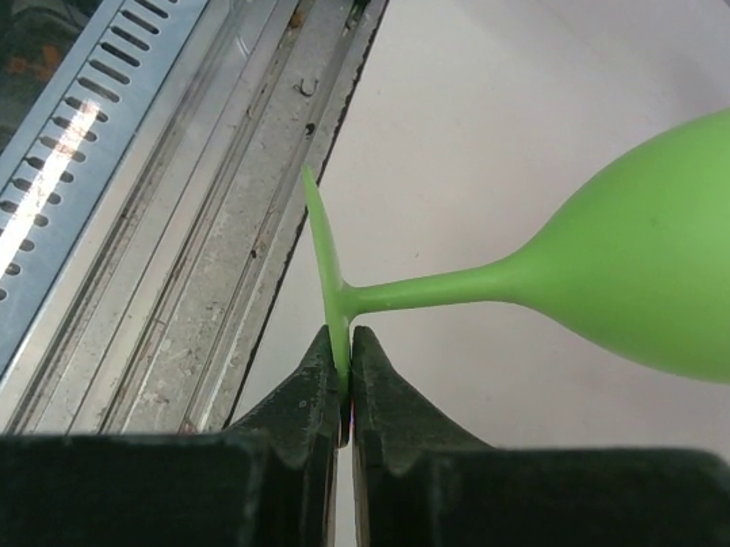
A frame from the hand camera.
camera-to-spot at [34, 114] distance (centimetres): 22
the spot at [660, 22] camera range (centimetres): 52
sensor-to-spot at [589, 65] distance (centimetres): 44
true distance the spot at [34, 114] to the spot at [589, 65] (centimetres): 41
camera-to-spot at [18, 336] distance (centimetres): 20
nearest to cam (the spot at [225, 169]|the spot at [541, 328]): spot at [225, 169]
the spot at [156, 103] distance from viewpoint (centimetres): 25
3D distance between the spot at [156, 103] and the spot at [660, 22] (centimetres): 50
